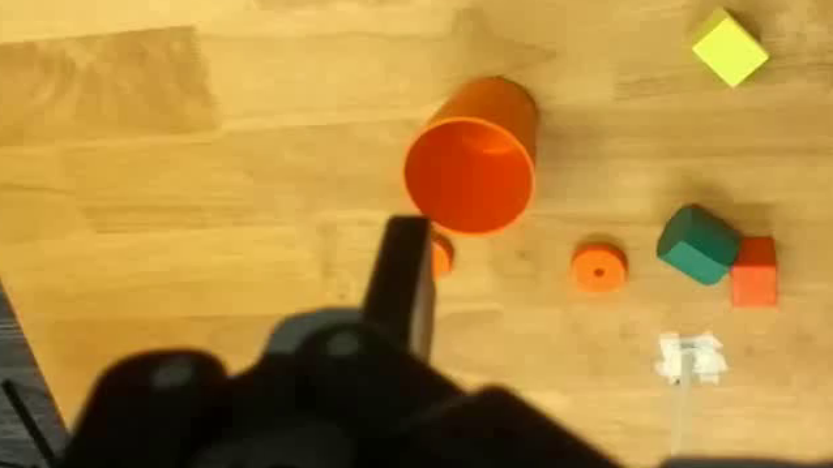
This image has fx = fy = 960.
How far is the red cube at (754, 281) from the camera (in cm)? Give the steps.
Real size ≈ 4.4 cm
Opposite edges: (754, 237), (754, 307)
Size in the image = 307 - 237 = 70 px
Depth = focal length · real size / size in the image = 960 · 4.4 / 70 = 60.3 cm
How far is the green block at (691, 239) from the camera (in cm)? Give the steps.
Real size ≈ 4.8 cm
Opposite edges: (666, 224), (731, 264)
Size in the image = √((731 - 666)² + (264 - 224)²) = 76 px
Depth = focal length · real size / size in the image = 960 · 4.8 / 76 = 60.6 cm
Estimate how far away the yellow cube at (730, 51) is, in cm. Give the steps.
Real size ≈ 4.0 cm
Opposite edges: (703, 24), (752, 72)
Size in the image = √((752 - 703)² + (72 - 24)²) = 69 px
Depth = focal length · real size / size in the image = 960 · 4.0 / 69 = 55.7 cm
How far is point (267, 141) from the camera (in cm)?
65.2
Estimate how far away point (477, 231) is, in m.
0.555
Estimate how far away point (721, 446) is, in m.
0.707
